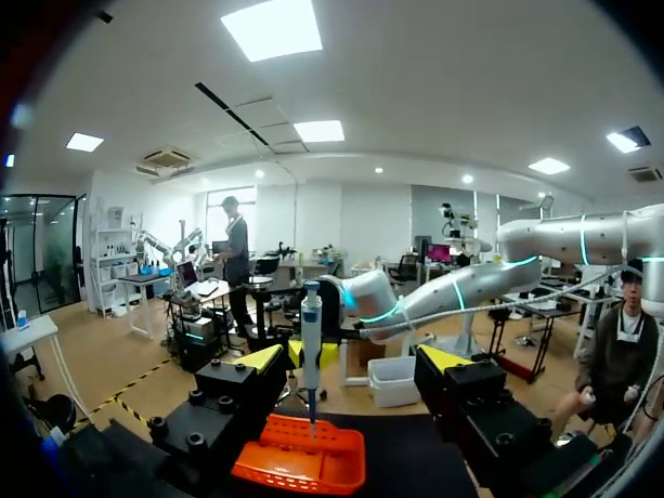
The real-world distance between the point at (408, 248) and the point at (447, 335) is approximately 262 centimetres.
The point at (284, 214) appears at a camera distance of 507 centimetres.
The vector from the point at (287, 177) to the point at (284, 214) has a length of 89 centimetres.
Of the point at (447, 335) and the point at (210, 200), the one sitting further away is the point at (210, 200).
